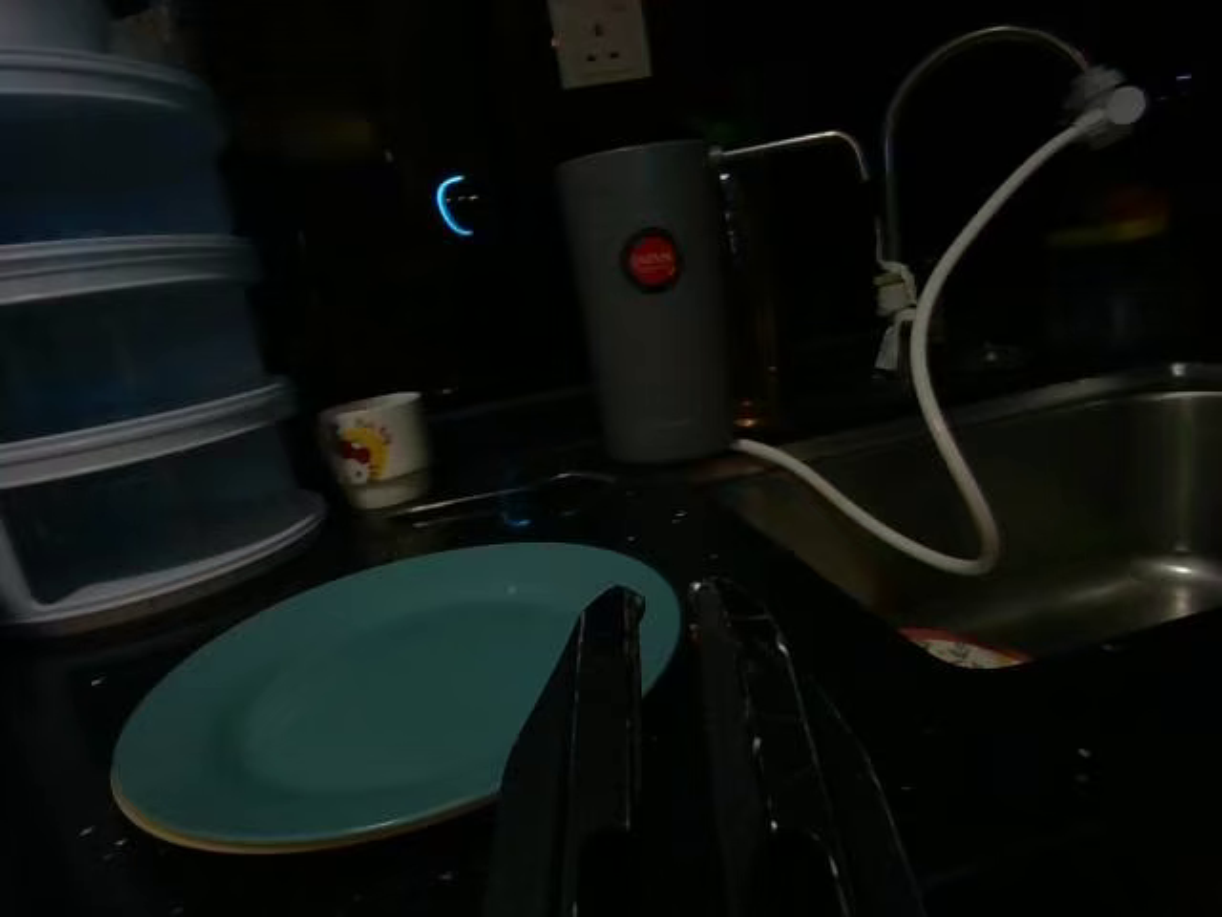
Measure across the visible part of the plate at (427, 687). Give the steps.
Actual size ≈ 20.9 cm
Opposite edges: (114, 787), (678, 608)
Size in pixels = √((678 − 114)² + (787 − 608)²) = 592 px
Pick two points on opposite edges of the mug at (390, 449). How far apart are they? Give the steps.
Actual size ≈ 7.7 cm
Opposite edges: (330, 462), (425, 443)
Size in pixels = √((425 − 330)² + (462 − 443)²) = 97 px
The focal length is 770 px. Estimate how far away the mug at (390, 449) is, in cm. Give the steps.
Depth = focal length × actual size / size in pixels = 770 × 7.7 / 97 = 61.1 cm
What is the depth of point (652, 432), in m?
0.612
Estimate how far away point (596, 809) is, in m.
0.071
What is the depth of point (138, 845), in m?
0.256
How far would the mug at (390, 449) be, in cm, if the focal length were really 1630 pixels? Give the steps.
Depth = focal length × actual size / size in pixels = 1630 × 7.7 / 97 = 129.4 cm
